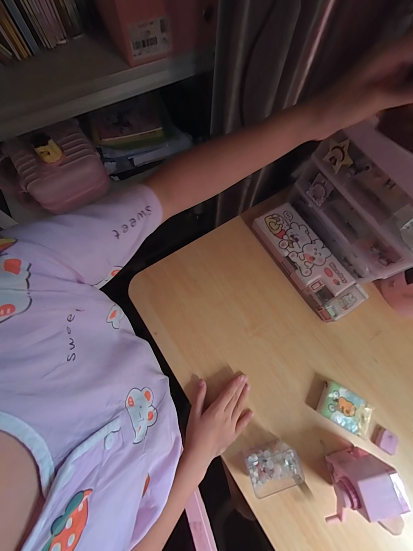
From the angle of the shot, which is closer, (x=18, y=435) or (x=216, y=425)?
(x=18, y=435)

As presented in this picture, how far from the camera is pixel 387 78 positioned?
193 mm

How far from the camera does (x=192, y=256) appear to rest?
17.93 inches

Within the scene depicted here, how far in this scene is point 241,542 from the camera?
46.29 inches

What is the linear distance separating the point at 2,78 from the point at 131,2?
0.33 metres

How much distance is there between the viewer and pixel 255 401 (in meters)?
0.38

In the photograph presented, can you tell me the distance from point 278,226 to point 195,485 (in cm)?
44.0

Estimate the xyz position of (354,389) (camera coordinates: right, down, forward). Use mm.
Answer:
(254, 196, 390)

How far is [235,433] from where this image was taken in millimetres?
348

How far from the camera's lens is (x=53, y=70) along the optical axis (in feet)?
1.70

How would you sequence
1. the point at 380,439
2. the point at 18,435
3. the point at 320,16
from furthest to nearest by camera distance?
the point at 380,439 → the point at 320,16 → the point at 18,435

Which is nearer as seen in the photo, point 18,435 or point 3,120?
point 18,435

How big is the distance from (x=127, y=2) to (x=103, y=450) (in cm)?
72.9

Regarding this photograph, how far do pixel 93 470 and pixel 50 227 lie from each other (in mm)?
195

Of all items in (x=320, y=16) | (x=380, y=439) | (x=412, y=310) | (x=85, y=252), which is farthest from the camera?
(x=412, y=310)

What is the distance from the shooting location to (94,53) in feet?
1.71

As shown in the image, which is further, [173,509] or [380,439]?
[380,439]

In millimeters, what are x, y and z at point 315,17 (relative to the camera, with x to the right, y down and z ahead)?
(140, -333, 294)

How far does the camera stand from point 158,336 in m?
0.41

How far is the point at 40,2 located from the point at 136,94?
21.8 centimetres

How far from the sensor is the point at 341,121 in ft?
0.71

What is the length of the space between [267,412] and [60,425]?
0.32m

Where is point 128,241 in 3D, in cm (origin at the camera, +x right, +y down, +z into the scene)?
(-8.1, -3.5, 23.7)
